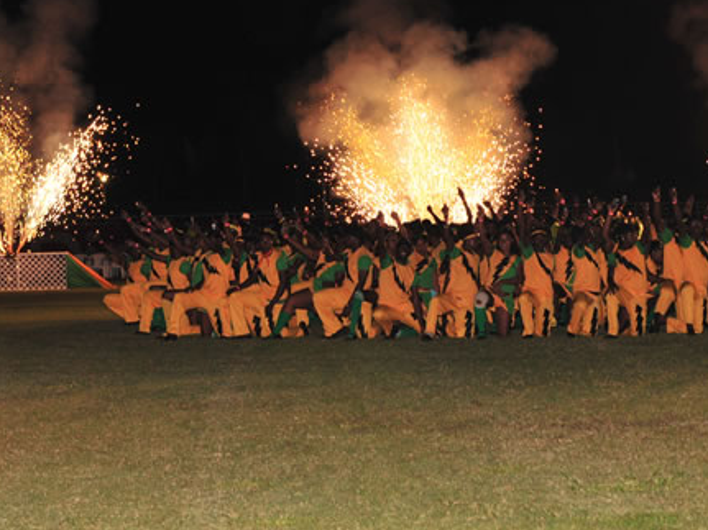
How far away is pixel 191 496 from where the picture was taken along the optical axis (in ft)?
23.2

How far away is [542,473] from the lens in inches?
294

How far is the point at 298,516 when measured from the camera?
6523 millimetres

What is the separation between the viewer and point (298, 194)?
184ft

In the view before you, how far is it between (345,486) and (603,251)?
33.9 ft

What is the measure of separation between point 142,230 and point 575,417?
10425 millimetres

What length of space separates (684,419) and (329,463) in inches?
108

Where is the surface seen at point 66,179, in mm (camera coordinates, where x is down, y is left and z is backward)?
(-2225, 7489, -37081)

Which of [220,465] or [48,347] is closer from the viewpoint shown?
[220,465]

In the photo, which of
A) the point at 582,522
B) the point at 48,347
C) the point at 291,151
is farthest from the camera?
the point at 291,151

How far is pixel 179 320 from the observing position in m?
18.1

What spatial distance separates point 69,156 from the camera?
36.3 m

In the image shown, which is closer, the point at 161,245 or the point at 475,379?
the point at 475,379

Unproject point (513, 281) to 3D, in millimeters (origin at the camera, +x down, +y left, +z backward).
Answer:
(197, -1911, -16969)

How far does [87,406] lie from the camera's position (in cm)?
1094

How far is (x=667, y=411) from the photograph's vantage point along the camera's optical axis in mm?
9819

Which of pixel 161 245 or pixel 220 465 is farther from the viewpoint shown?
pixel 161 245

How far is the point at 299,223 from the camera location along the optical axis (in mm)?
18408

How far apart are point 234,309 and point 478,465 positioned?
10.3 m

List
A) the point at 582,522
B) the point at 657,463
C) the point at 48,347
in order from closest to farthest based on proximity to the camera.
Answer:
the point at 582,522 → the point at 657,463 → the point at 48,347

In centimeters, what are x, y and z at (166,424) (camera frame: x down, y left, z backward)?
(110, 130, -983)

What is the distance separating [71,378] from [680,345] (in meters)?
6.31

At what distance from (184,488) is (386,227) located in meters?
10.3
